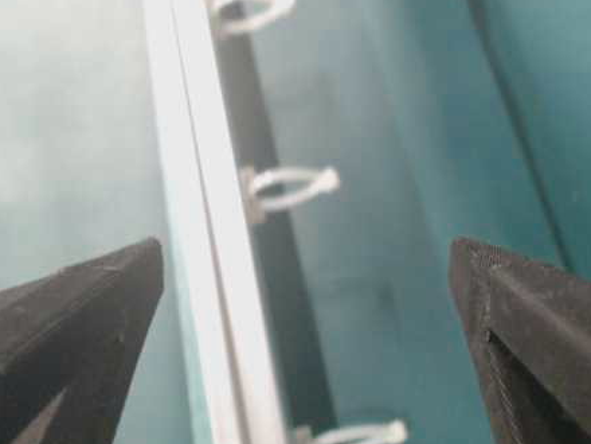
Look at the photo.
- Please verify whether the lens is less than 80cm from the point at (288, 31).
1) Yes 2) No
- 1) Yes
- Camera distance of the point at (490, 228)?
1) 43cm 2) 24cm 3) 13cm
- 1) 43cm
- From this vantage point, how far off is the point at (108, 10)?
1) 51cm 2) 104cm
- 1) 51cm
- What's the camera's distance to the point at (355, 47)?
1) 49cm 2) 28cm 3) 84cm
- 1) 49cm
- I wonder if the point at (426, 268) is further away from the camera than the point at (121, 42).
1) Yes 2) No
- 2) No
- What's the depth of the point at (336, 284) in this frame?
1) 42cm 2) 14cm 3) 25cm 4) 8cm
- 1) 42cm
